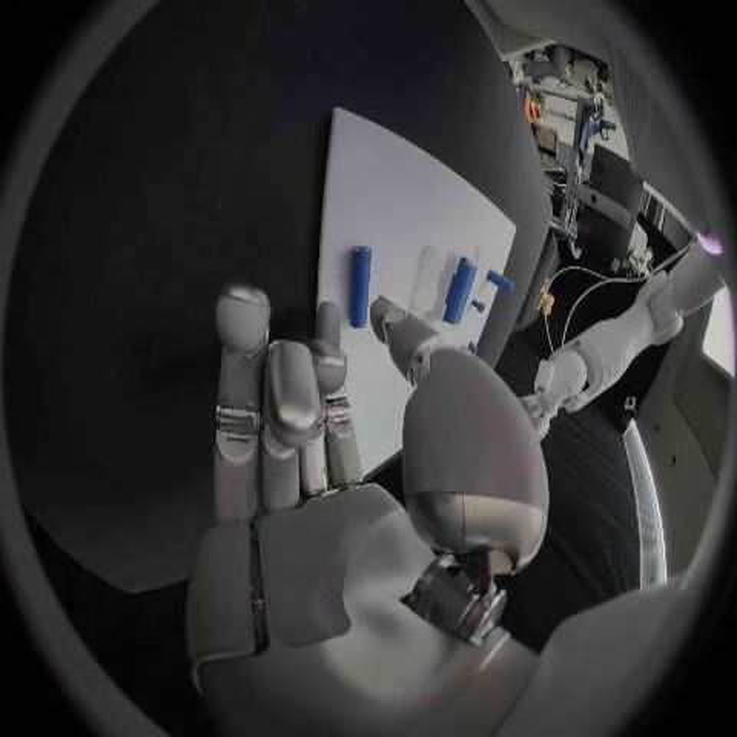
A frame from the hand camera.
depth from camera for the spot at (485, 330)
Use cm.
The camera is 43.6 cm from the spot at (485, 330).
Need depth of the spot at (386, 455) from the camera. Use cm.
38.2 cm.
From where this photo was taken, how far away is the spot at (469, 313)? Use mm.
Depth: 316 mm.
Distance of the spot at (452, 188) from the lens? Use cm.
Maybe 17.2 cm.
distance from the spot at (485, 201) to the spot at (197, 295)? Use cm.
roughly 32.2 cm
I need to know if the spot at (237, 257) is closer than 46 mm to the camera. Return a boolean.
False
